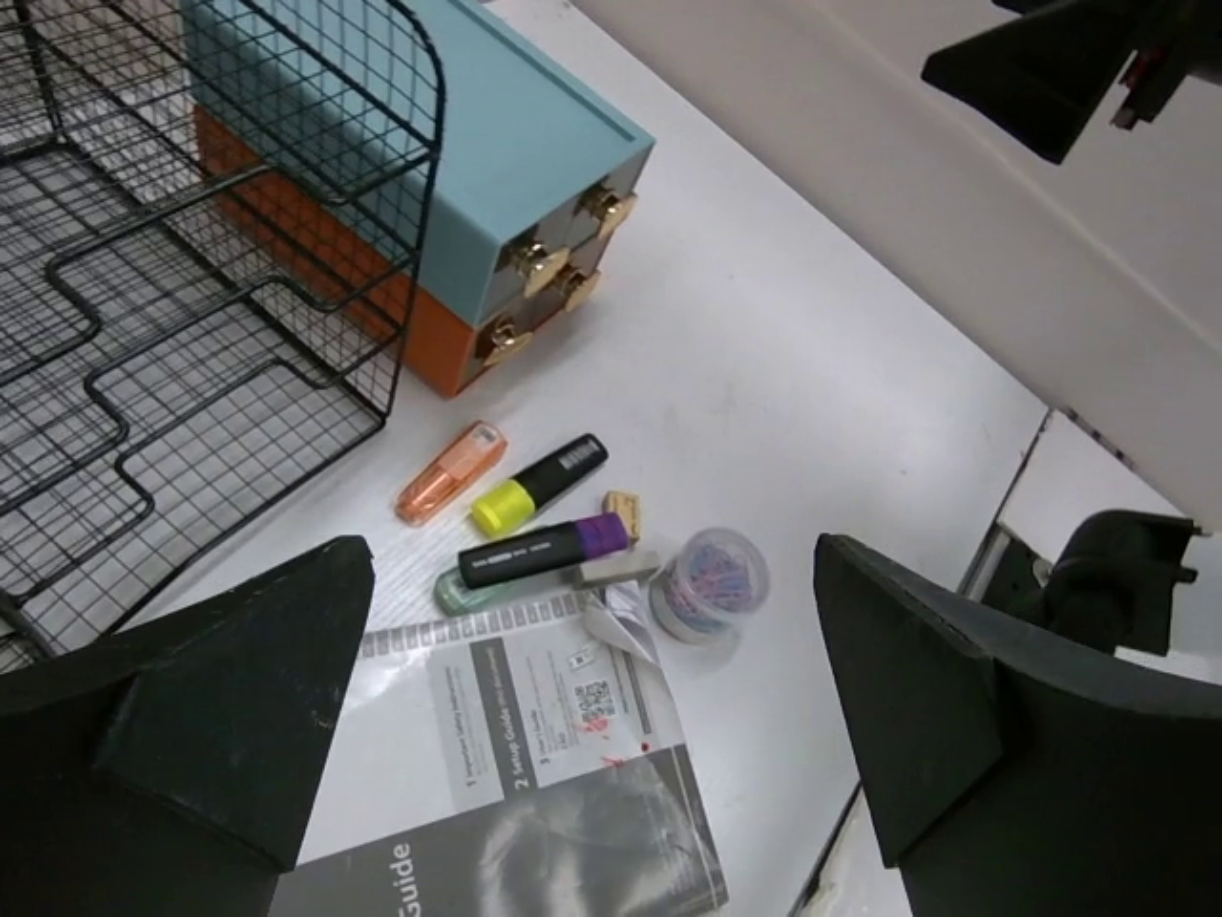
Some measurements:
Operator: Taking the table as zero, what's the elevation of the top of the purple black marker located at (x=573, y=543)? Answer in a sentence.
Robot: It reaches 28 mm.
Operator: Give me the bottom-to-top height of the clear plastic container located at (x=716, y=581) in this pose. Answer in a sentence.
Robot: Its top is 53 mm up.
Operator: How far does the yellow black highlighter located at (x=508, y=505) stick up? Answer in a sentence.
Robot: Its top is 17 mm up.
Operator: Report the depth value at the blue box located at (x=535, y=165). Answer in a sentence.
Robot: It's 431 mm away.
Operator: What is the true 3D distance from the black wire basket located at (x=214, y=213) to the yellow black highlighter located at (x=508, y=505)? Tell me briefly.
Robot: Somewhere around 293 mm.
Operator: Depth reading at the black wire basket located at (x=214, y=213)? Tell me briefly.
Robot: Looks like 511 mm.
